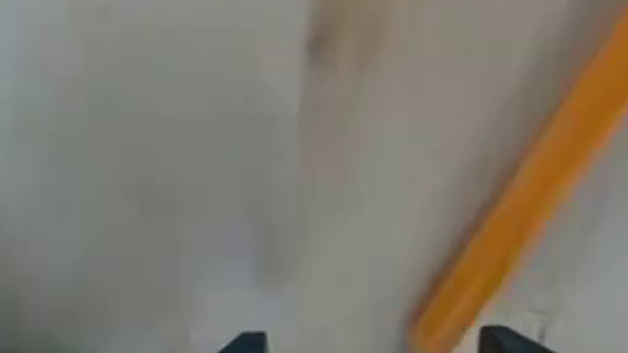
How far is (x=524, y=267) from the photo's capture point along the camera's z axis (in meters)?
0.12

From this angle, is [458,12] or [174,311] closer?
[458,12]

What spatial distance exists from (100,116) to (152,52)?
0.041 ft

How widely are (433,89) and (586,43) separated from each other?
0.82 inches

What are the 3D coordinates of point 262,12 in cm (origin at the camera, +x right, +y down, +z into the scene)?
(-0.7, -2.1, 9.6)

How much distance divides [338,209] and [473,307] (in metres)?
0.03

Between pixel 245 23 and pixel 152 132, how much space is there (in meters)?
0.02

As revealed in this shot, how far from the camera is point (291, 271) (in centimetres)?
11.6

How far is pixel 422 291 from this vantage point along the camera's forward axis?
120 millimetres

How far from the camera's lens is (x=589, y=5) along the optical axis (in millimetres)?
95

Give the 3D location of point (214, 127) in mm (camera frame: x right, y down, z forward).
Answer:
(-14, -7, 103)

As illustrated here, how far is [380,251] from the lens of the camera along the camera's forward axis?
115 millimetres

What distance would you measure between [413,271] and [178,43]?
0.171 feet

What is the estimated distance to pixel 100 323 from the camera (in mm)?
120

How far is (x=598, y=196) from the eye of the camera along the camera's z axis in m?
0.11

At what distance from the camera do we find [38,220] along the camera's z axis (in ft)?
0.36

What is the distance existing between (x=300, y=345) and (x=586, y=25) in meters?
0.07

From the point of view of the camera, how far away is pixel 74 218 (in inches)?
4.31

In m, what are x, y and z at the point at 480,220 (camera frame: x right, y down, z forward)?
(0.026, 0.007, 0.112)
